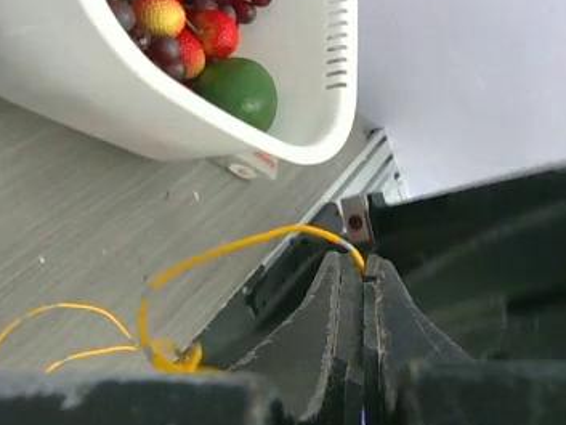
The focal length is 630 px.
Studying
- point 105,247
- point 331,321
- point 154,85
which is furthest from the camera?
point 105,247

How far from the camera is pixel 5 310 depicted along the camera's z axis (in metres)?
0.407

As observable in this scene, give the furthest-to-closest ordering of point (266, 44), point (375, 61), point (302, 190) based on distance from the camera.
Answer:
point (375, 61) → point (302, 190) → point (266, 44)

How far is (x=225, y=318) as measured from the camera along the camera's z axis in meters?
0.571

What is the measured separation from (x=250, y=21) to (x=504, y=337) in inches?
17.36

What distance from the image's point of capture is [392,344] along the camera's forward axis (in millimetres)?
86

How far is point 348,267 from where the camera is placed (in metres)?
0.125

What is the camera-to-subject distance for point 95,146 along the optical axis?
478 mm

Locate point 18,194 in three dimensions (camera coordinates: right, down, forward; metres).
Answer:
(-0.166, -0.012, 0.424)

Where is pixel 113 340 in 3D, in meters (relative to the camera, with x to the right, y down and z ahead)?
(-0.118, 0.090, 0.469)

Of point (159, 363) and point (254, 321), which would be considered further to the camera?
point (254, 321)

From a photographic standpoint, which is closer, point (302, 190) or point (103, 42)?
point (103, 42)

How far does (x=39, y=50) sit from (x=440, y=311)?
0.891 feet

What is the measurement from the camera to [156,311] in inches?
19.94

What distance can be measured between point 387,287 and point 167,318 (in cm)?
42.4

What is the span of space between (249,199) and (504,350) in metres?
0.463

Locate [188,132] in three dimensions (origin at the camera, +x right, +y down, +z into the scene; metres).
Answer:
(-0.058, -0.050, 0.401)

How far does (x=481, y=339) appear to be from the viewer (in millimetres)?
175

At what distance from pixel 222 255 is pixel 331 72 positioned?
191 millimetres

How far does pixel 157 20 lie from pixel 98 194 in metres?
0.133

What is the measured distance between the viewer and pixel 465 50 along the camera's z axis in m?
0.791

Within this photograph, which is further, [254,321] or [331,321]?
[254,321]

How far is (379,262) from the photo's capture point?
128 millimetres
